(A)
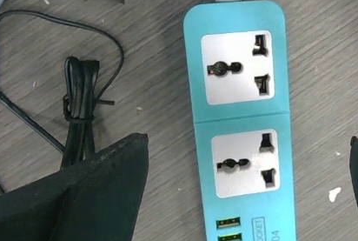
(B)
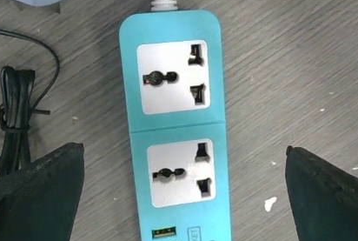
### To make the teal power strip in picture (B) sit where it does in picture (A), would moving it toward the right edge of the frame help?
Yes

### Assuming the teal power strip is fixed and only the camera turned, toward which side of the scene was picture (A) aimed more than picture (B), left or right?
Left

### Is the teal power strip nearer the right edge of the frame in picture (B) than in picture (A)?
No

